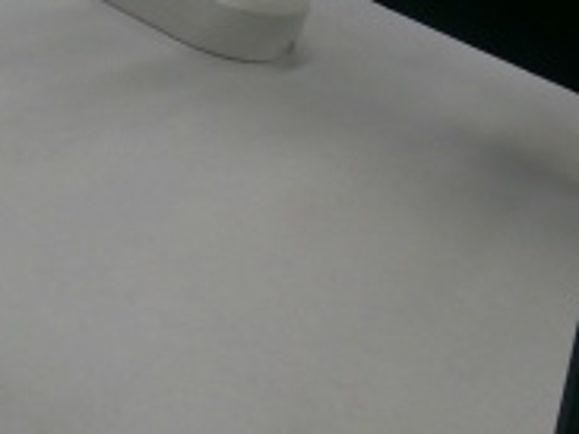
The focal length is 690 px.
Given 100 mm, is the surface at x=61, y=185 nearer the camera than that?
no

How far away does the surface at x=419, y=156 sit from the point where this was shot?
38.8 cm

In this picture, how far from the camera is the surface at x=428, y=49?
54.7 cm

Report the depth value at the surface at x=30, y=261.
21.5 cm

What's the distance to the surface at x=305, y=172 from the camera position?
32.9 cm

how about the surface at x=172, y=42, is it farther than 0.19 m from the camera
yes

